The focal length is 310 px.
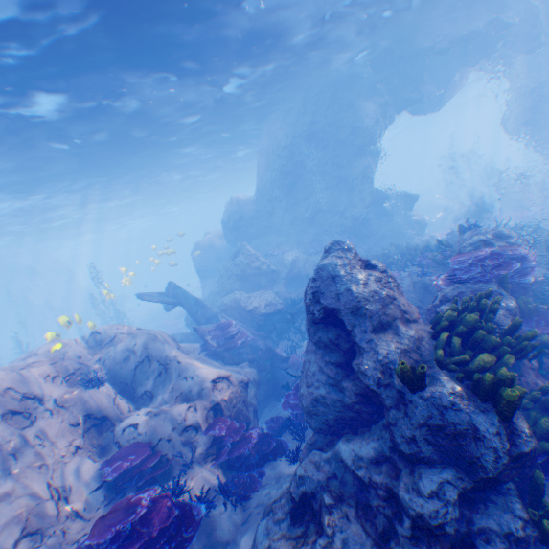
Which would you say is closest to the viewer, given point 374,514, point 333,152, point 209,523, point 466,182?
point 374,514

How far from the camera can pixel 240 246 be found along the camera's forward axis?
19.9 meters

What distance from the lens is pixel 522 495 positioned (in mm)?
4272

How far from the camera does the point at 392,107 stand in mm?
20339

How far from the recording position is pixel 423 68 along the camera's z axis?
1843cm

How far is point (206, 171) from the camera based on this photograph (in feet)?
106

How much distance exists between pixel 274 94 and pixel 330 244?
15.4 meters

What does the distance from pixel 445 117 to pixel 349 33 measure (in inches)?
1916

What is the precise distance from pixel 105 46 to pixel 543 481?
1504cm

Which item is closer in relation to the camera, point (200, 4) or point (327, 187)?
point (200, 4)

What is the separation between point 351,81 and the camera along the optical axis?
19515 millimetres

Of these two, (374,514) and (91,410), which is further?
(91,410)

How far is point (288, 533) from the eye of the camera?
168 inches

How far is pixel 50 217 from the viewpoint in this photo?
2927 centimetres

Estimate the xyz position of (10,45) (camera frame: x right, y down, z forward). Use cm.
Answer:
(-748, -648, 897)

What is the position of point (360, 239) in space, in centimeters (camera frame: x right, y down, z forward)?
(617, -251, 2180)

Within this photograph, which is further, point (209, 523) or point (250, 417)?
point (250, 417)

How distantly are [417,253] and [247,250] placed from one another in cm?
1015

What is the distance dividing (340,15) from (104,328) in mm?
15639

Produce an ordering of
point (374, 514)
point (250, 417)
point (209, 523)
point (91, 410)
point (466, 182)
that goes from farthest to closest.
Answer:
point (466, 182)
point (250, 417)
point (91, 410)
point (209, 523)
point (374, 514)

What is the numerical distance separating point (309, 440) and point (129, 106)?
15.7m

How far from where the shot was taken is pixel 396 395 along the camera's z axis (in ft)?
15.5

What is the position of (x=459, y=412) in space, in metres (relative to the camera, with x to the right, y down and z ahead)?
(2.55, 1.90, 4.13)
